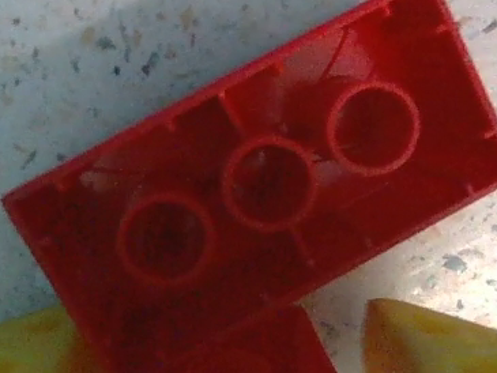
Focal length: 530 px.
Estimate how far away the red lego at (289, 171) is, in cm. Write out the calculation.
Actual size ≈ 6.3 cm
Endpoints: (58, 295), (475, 73)
Size in pixels = √((475 − 58)² + (295 − 73)²) = 472 px
Distance from the camera = focal length × actual size / size in pixels = 530 × 6.3 / 472 = 7.1 cm
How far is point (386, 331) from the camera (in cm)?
8.1
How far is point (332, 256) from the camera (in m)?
0.074
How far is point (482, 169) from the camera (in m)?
0.074
